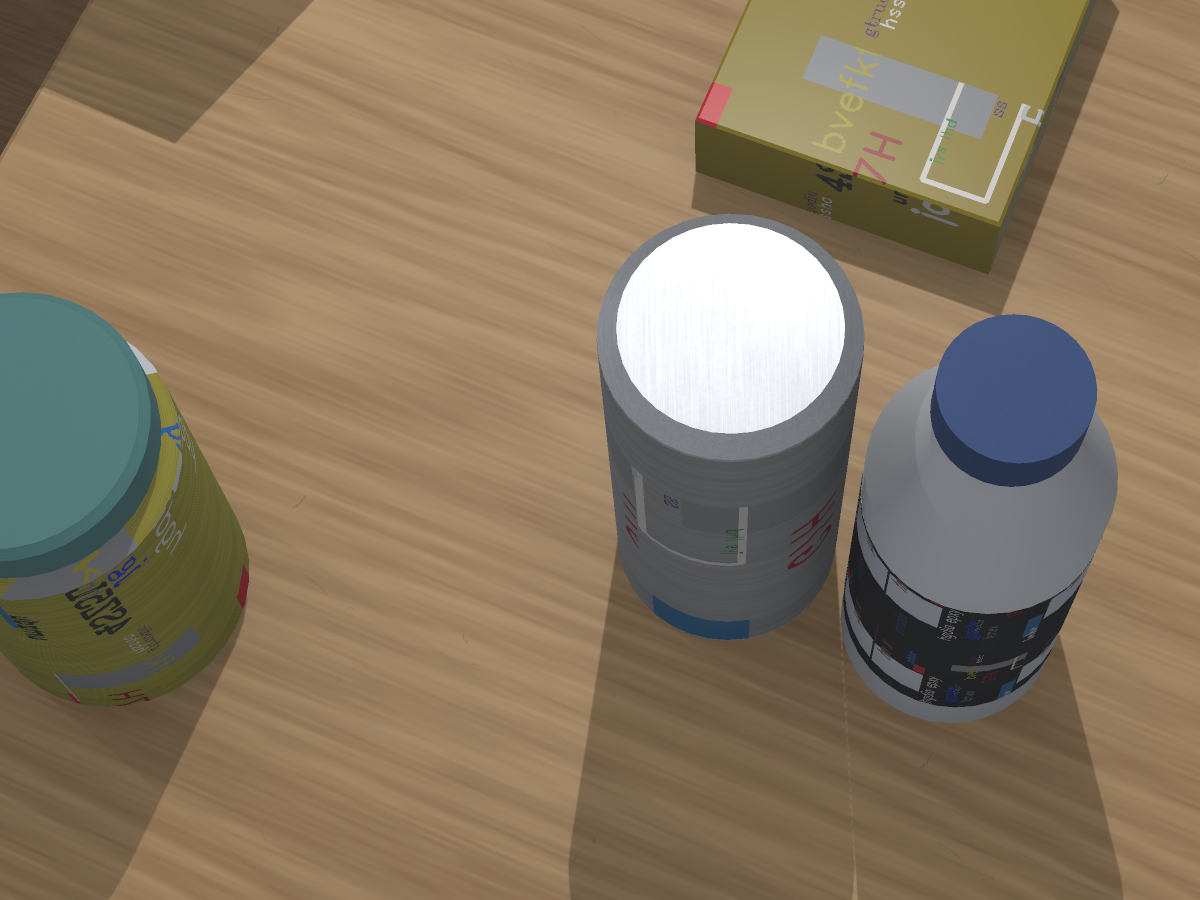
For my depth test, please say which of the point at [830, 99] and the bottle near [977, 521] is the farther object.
The point at [830, 99]
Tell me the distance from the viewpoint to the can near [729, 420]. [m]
About 0.499 m
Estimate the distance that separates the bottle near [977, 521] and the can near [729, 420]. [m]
About 0.052 m
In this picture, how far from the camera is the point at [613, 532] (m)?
About 0.633 m
